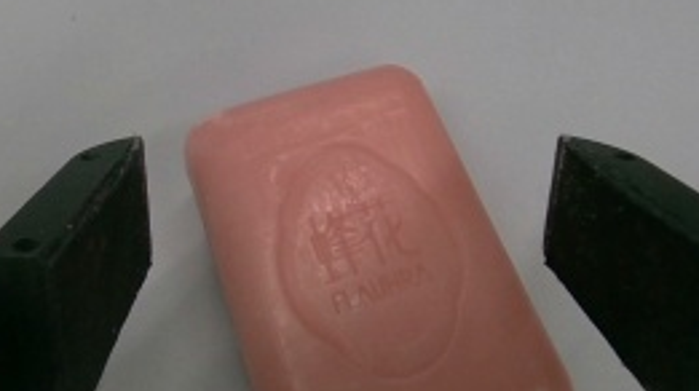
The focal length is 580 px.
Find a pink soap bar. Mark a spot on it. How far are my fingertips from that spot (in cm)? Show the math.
Where the fingertips would meet: at (336, 178), depth ≈ 11.4 cm
Pink soap bar: at (403, 362), depth ≈ 9.8 cm
Forward = object depth − fingertip depth = 9.8 − 11.4 = -1.6 cm
Right of the fingertips ≈ 1.0 cm
Down from the fingertips ≈ 3.0 cm
Total distance = √(forward² + right² + down²) = √((-1.6)² + 1.0² + 3.0²) = 3.5 cm
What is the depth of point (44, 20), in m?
0.159
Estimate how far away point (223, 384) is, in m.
0.121
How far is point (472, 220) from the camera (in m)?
0.108
